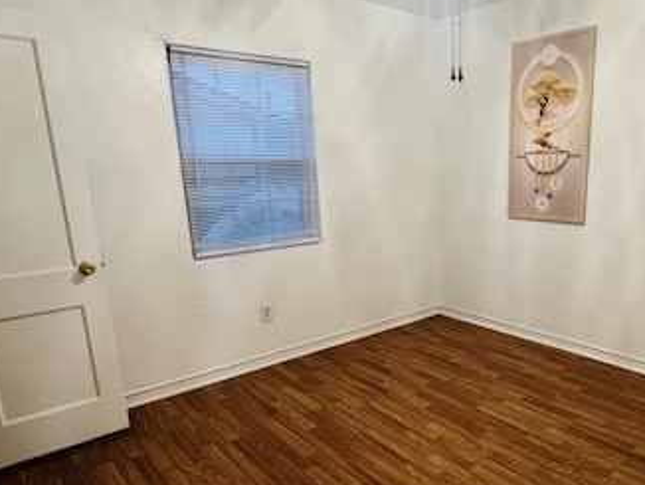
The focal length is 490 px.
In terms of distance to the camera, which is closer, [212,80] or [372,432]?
[372,432]

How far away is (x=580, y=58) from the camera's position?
294cm

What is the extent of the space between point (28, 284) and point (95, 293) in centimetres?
27

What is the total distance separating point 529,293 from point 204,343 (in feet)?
7.59

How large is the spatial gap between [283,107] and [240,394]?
73.2 inches

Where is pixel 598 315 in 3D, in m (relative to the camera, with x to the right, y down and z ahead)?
(1.89, 0.49, 2.99)

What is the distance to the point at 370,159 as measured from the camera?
12.4 ft

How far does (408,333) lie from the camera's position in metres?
3.92

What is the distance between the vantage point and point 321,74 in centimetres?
351

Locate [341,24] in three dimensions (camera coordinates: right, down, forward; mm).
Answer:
(185, -1476, 3542)

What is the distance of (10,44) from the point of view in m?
2.51

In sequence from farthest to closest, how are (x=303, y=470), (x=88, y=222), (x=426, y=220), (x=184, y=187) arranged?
(x=426, y=220) > (x=184, y=187) > (x=88, y=222) > (x=303, y=470)

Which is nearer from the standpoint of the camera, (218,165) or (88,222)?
(88,222)

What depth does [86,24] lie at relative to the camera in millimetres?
2864

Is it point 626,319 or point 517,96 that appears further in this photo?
point 517,96

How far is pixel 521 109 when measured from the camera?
3372mm

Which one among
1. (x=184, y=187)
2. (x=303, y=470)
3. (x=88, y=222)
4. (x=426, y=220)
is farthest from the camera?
(x=426, y=220)

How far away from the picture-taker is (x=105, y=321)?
109 inches

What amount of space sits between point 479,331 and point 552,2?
7.93 feet

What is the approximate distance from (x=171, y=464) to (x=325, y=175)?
2063 mm

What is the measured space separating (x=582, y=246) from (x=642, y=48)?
124 cm

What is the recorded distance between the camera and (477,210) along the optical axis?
12.6 feet

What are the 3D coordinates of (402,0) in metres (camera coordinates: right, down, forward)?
(0.61, -1.69, 3.56)
